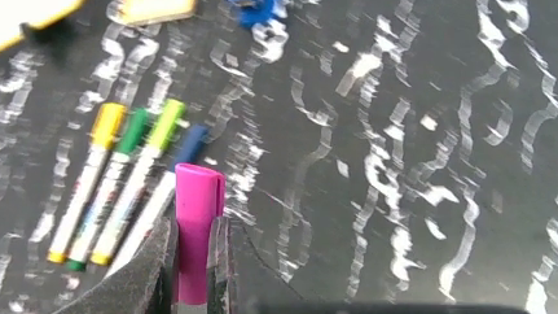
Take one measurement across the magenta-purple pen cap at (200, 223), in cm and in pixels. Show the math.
Real size ≈ 4.1 cm
Edges: (200, 166), (200, 304)
Size in the image = 304 - 166 = 138 px
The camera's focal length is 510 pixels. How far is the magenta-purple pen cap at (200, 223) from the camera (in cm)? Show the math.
Distance from the camera = focal length × real size / size in the image = 510 × 4.1 / 138 = 15.2 cm
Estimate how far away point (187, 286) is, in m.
0.149
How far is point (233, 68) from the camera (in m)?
0.411
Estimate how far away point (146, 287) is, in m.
0.090
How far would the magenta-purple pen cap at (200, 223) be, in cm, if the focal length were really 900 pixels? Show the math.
Distance from the camera = focal length × real size / size in the image = 900 × 4.1 / 138 = 26.7 cm
